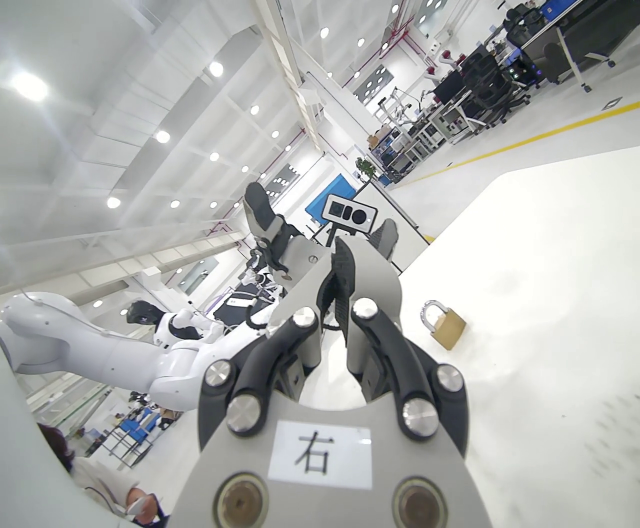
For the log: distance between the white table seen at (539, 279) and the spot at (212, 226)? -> approx. 256.7 in
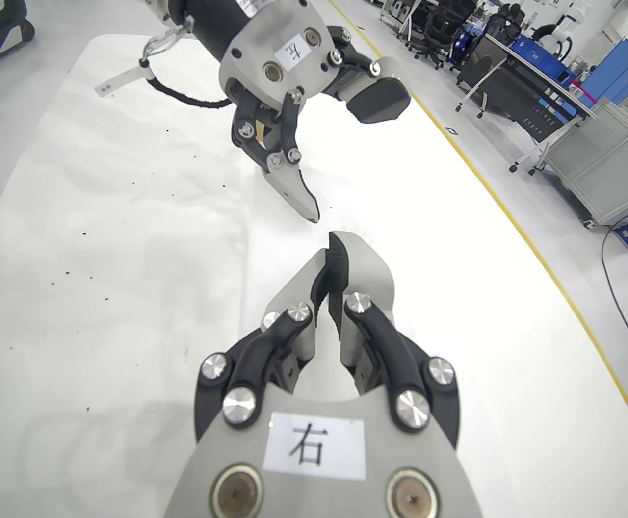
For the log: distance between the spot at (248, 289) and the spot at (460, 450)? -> approx. 7.7 in
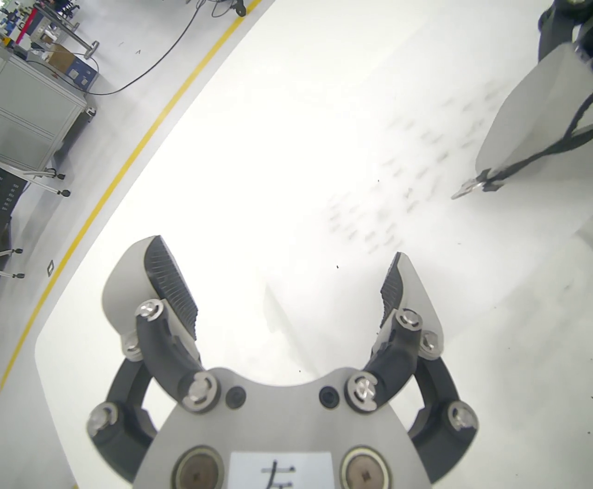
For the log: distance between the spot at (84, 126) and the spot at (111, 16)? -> approx. 82.8 in
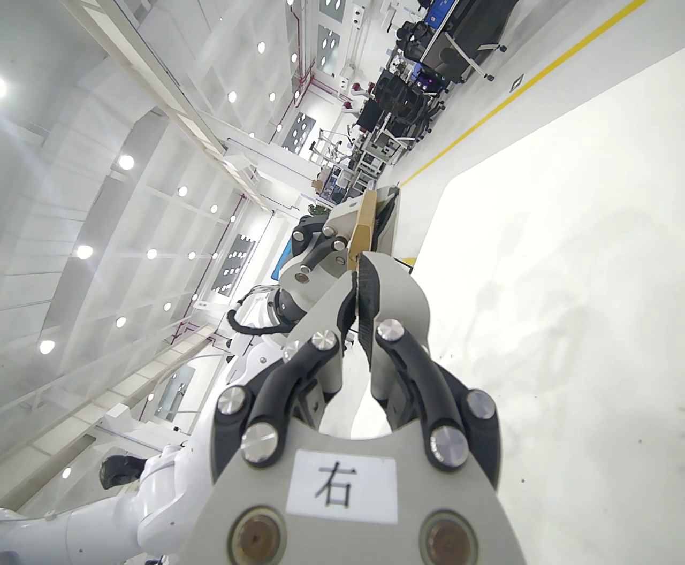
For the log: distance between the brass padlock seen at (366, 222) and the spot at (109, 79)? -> approx. 146.8 in
